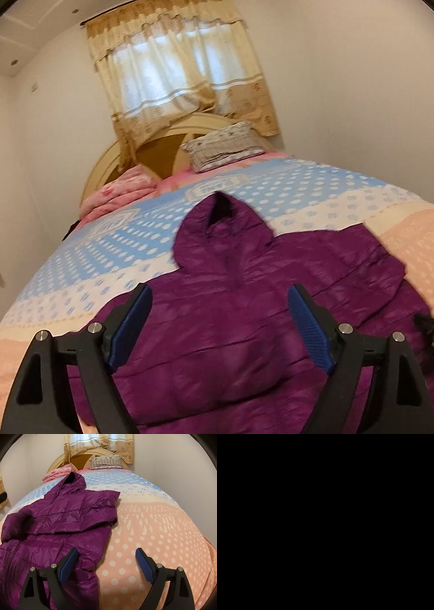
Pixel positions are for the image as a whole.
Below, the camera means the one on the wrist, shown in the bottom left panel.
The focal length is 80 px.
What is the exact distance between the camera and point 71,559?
8.8 cm

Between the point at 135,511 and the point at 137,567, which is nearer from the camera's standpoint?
the point at 137,567

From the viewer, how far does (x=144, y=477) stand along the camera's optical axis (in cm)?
152.5

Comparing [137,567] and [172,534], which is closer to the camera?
[137,567]

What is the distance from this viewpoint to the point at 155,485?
0.490 metres

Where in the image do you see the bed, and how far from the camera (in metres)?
(156, 529), 0.174 metres

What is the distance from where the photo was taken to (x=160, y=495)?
1.116 ft

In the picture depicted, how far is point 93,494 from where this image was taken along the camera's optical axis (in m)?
0.254

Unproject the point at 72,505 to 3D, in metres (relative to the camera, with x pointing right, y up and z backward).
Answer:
(-0.096, 0.058, -0.222)

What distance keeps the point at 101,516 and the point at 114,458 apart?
5.140 ft

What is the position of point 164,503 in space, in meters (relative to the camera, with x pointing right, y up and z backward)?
(0.237, 0.091, -0.268)

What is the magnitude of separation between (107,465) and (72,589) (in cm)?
153.3

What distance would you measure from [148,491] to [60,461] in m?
1.878

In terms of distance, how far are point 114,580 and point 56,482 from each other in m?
0.954

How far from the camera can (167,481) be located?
40.06 inches

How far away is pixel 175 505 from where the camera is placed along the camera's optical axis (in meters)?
0.287

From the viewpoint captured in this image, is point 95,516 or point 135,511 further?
point 135,511

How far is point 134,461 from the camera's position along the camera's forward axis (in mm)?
1298
